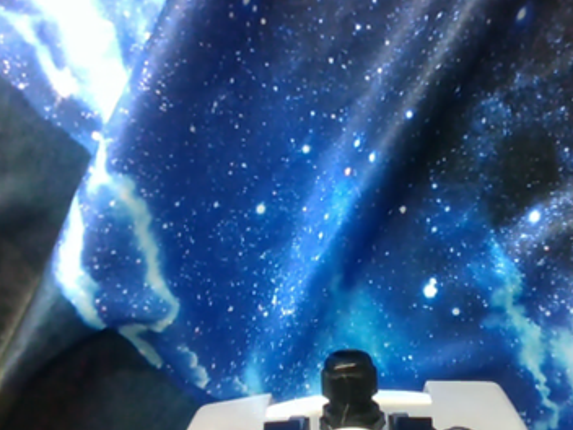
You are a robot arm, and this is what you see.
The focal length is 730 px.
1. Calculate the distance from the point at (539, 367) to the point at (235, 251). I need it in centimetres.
16.2 centimetres
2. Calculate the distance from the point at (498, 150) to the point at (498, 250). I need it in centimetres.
4.9 centimetres
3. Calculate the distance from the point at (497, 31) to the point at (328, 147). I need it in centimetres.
9.9 centimetres
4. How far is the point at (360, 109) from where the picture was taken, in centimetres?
36.5 centimetres
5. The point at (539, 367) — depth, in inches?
13.7 inches
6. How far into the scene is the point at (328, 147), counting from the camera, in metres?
0.370 metres
